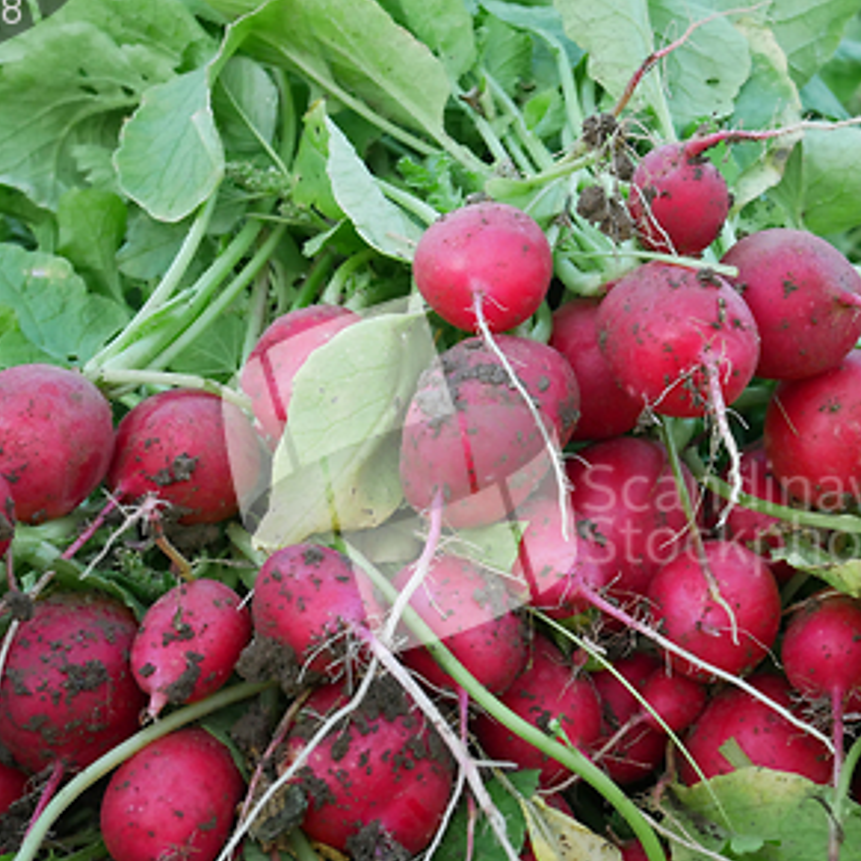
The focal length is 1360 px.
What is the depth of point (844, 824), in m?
0.261
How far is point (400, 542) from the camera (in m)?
0.274
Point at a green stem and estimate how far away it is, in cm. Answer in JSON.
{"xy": [72, 797], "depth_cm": 25.2}
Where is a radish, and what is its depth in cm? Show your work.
Position in the image: (486, 427)
Edges: (424, 507), (548, 347)
Apparent size = √((548 − 424)² + (507 − 347)²) = 202 px
True size ≈ 3.8 cm
Depth = focal length × true size / apparent size = 1360 × 3.8 / 202 = 25.6 cm
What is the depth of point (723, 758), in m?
0.273
